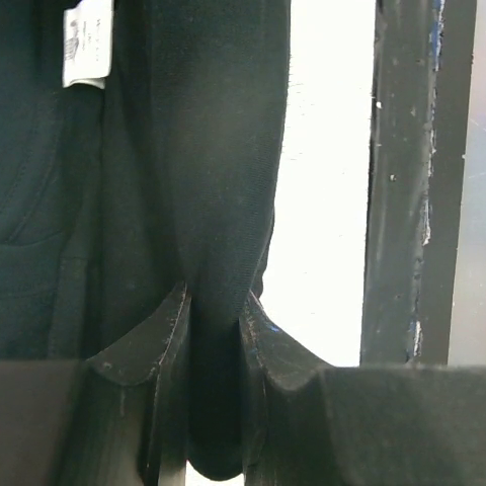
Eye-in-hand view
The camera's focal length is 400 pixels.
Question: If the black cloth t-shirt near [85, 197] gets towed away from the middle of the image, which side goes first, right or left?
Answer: left

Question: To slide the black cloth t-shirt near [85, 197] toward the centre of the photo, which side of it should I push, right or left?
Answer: left

